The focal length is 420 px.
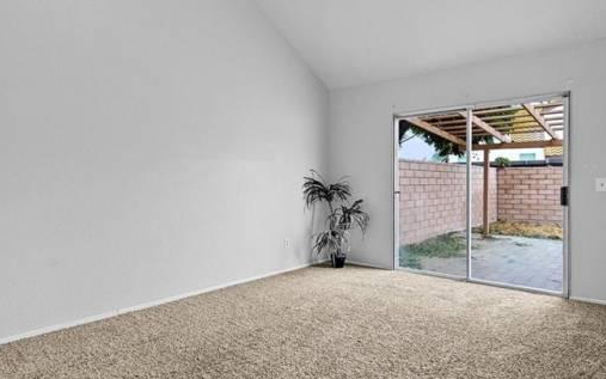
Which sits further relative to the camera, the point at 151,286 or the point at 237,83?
the point at 237,83

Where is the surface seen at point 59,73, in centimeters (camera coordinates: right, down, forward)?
(-176, -84, 310)

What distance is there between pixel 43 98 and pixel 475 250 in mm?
4128

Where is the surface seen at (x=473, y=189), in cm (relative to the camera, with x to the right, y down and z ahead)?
(182, 0, 448)

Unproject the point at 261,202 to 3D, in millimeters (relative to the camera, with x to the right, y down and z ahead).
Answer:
(-450, 140, 4636)

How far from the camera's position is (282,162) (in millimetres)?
4886

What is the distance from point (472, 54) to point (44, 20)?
3.70 metres

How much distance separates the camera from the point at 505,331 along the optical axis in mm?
2913

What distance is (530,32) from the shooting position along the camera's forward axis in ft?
12.2

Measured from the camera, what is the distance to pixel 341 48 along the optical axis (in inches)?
187

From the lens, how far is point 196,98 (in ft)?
13.1

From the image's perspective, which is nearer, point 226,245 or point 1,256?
point 1,256

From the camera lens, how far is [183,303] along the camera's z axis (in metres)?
3.74

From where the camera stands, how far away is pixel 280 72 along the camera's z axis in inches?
192

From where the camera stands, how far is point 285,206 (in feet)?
16.1

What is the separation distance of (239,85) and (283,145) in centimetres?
87

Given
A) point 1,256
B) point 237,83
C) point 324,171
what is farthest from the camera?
point 324,171

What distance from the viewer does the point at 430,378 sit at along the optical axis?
2247mm

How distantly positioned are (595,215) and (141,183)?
12.8 feet

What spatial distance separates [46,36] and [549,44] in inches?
162

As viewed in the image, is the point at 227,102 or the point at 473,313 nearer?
the point at 473,313

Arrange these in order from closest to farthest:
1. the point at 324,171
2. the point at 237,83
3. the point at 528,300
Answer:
the point at 528,300
the point at 237,83
the point at 324,171

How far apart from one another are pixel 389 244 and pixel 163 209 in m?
2.62
